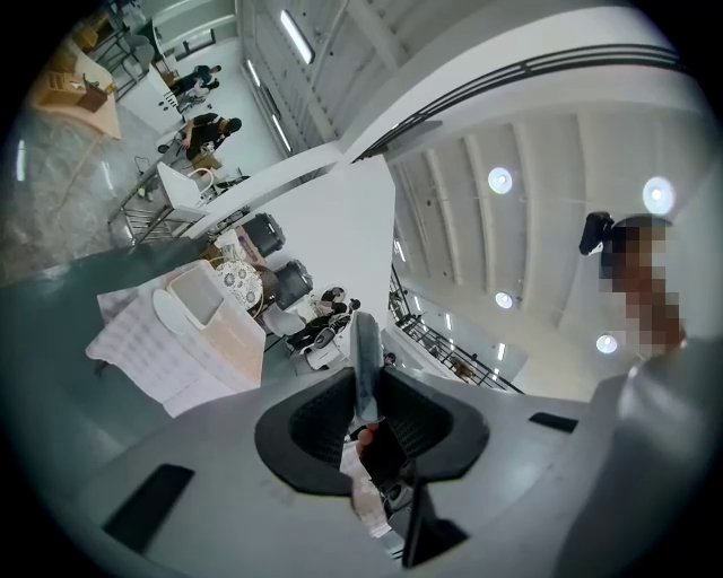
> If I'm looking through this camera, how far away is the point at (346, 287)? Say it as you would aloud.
Three hundred sixty-seven centimetres
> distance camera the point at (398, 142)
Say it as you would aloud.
Three hundred ninety-six centimetres
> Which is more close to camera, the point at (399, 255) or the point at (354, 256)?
The point at (354, 256)
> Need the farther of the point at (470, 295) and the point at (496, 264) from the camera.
The point at (470, 295)
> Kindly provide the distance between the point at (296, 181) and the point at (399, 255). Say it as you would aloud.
Six hundred four centimetres
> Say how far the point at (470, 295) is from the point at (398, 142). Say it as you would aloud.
Six hundred twenty-nine centimetres
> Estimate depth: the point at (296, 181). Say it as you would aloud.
Four hundred twenty-eight centimetres
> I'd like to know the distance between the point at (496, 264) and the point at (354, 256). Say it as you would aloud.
Four hundred eighty-eight centimetres
